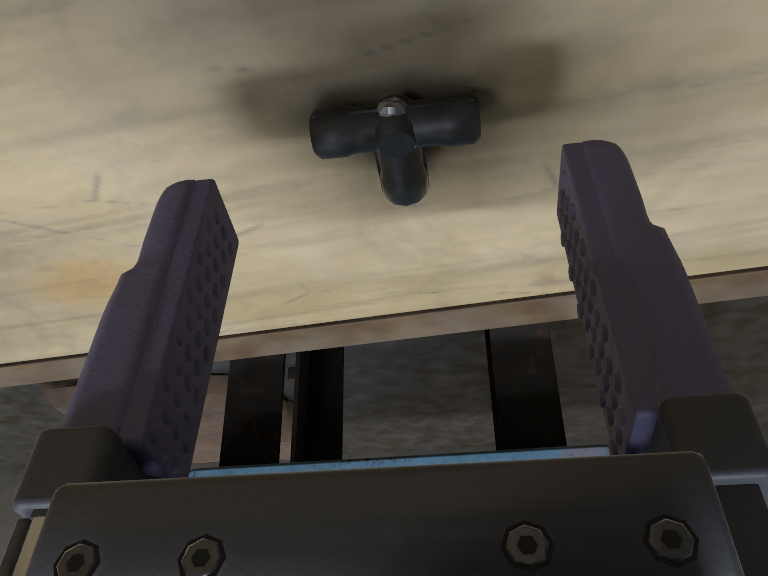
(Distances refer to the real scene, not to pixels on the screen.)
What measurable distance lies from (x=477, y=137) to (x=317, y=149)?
35 millimetres

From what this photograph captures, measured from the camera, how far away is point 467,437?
65.12 inches

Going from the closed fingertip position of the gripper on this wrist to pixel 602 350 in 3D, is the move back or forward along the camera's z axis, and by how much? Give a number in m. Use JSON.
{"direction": "back", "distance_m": 0.031}

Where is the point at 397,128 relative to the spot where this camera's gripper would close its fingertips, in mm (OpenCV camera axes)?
(2, -16, 17)

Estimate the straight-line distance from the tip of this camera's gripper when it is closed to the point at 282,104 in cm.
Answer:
4.2

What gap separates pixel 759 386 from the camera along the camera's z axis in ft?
4.572

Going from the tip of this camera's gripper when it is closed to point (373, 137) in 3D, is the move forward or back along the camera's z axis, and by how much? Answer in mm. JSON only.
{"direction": "forward", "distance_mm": 19}

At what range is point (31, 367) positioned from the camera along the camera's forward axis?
331 mm

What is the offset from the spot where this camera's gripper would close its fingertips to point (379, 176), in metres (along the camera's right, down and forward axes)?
(-0.002, -0.010, 0.038)

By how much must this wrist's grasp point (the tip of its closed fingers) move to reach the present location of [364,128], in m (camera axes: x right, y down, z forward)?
(-0.005, -0.017, 0.019)

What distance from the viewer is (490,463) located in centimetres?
7.0

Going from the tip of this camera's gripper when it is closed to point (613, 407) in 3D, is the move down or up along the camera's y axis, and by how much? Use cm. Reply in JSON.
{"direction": "down", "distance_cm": 3.4}

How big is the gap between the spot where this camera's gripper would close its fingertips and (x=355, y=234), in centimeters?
7.0

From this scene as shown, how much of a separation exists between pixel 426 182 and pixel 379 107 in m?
0.027

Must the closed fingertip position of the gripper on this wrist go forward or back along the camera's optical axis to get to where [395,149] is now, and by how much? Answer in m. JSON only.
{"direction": "forward", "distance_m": 0.021}

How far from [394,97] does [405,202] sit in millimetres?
29

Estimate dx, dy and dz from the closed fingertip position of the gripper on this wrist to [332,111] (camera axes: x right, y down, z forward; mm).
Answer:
(-12, -21, 20)

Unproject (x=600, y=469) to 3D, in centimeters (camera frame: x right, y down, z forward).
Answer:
(2.1, 1.8, 6.8)

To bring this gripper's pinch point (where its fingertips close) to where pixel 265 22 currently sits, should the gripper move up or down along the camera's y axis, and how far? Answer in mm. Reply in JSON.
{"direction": "up", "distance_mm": 35}

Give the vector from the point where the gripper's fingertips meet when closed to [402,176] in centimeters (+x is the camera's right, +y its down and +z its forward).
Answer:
(0.3, -0.8, 3.0)
